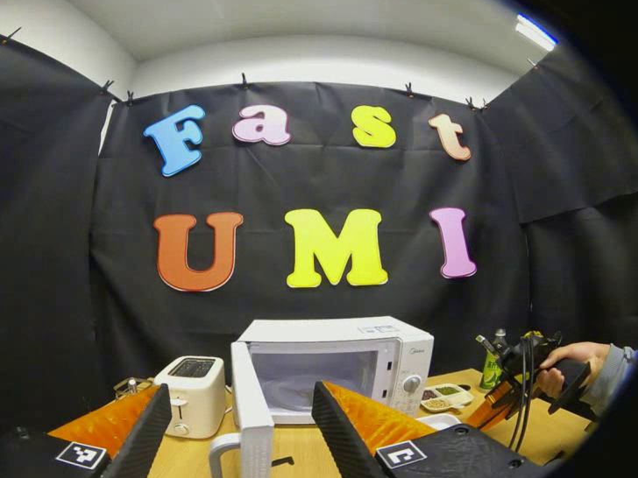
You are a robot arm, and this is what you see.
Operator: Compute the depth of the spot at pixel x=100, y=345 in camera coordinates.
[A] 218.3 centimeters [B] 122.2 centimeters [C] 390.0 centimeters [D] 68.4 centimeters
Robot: D
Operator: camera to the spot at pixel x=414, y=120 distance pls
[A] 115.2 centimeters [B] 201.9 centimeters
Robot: A
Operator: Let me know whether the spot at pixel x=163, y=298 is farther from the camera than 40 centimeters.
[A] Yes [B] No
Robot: A
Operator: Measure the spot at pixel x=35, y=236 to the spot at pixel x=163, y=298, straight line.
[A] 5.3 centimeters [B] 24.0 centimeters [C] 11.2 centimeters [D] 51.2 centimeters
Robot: D
